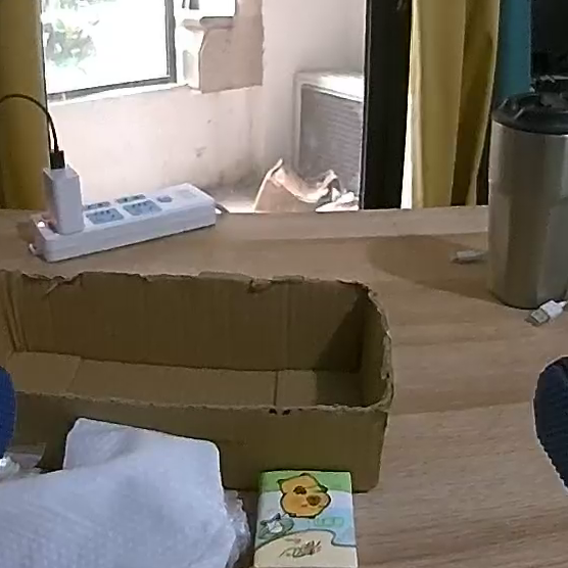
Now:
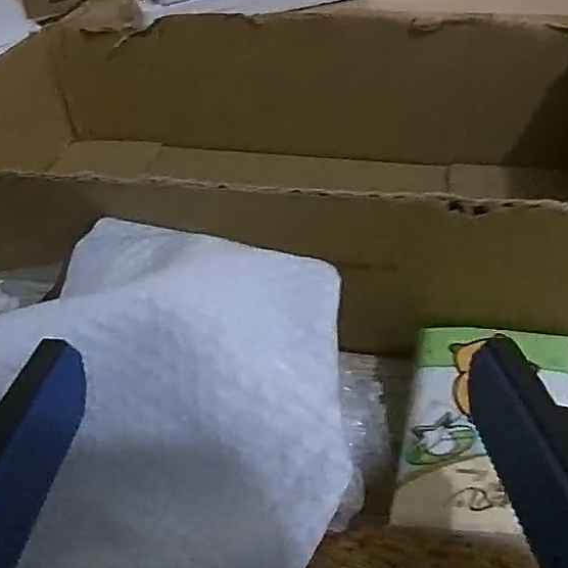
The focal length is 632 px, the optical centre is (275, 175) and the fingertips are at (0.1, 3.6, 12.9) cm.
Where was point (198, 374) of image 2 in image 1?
[158, 497]
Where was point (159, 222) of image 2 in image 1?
[114, 420]
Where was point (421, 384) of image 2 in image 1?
[263, 500]
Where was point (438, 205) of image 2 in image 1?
[264, 411]
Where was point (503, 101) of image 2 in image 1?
[311, 332]
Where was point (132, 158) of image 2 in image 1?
[62, 367]
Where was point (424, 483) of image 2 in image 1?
[269, 547]
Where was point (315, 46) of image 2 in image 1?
[185, 298]
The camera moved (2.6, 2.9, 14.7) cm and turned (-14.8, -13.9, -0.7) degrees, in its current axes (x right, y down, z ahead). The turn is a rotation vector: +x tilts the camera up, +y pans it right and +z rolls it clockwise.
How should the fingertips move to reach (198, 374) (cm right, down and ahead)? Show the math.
Match in image 1: (158, 497)
Lens distortion: too large to triangulate
Estimated depth ~ 11.2 cm
Right of the camera ~ -1.4 cm
Down from the camera ~ 3.7 cm
From the fingertips = (right, down, depth) - fingertips = (-1.4, 3.7, 11.2) - (0.1, 3.6, 12.9) = (-1.5, 0.1, -1.7) cm
Would closing now pinch that exact spot? yes
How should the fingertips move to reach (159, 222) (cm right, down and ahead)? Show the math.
Match in image 1: (114, 420)
Lens distortion: too large to triangulate
Estimated depth ~ 17.9 cm
Right of the camera = (x - centre x) * depth / focal length = (159 - 275) * 17.9 / 632 = -3.3 cm
Down from the camera = (y - centre y) * depth / focal length = (222 - 175) * 17.9 / 632 = 1.3 cm
From the fingertips = (right, down, depth) - fingertips = (-3.3, 1.3, 17.9) - (0.1, 3.6, 12.9) = (-3.4, -2.3, 5.0) cm
Would closing now pinch that exact spot? no
